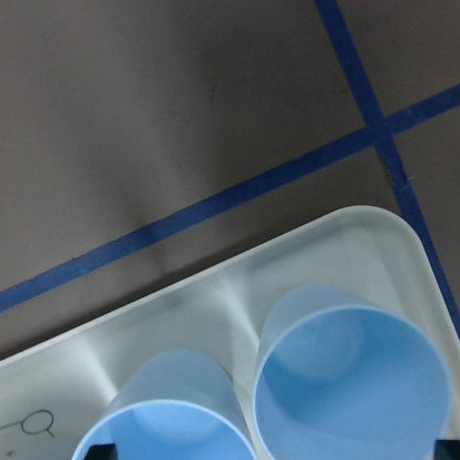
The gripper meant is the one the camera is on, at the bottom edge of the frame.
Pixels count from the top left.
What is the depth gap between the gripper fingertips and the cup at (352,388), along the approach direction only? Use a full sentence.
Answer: Along where the gripper points, the separation between its tips and the cup at (352,388) is 10.0cm.
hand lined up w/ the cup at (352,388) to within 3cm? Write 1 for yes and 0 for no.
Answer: 0
